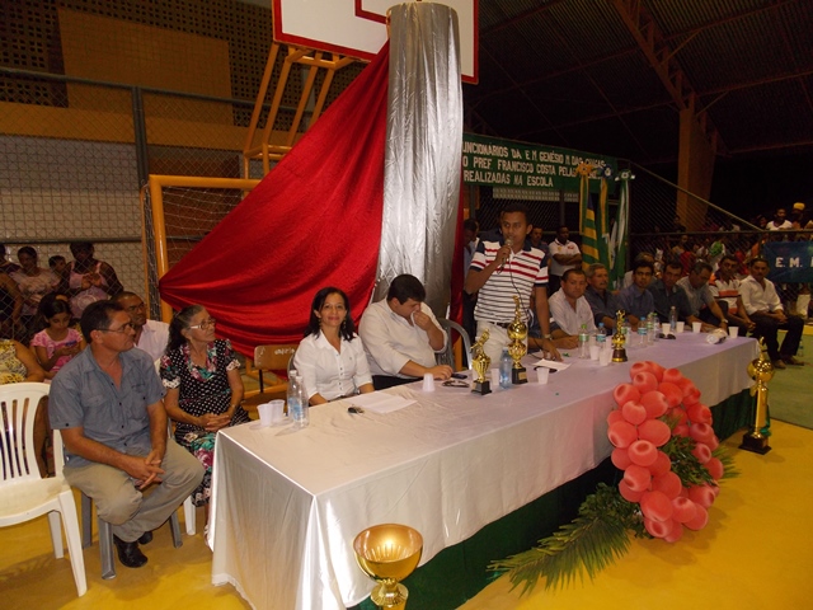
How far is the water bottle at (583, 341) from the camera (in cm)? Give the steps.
Edge pixels: (583, 324), (584, 358)
Physical size ≈ 23.2 cm
Size in the image = √((584 − 583)² + (358 − 324)²) = 34 px
Focal length ≈ 540 px
Depth = focal length × physical size / size in the image = 540 × 23.2 / 34 = 368.5 cm
